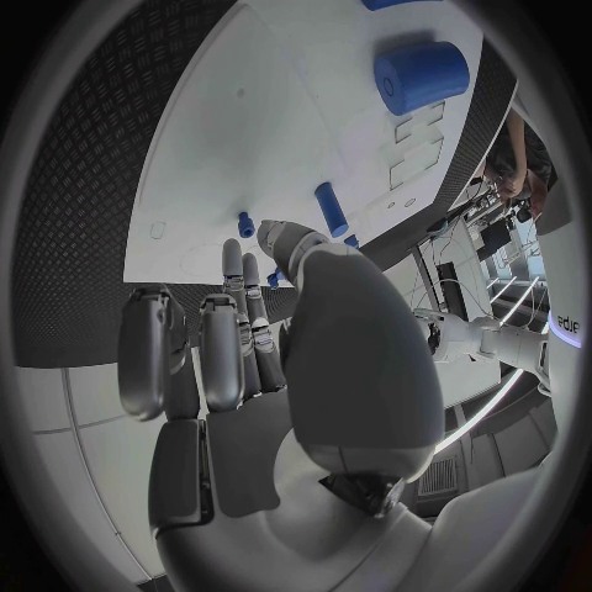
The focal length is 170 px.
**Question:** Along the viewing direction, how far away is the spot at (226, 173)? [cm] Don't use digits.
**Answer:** ten centimetres

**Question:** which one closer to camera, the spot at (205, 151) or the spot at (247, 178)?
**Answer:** the spot at (205, 151)

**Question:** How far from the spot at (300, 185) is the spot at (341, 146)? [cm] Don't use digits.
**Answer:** four centimetres

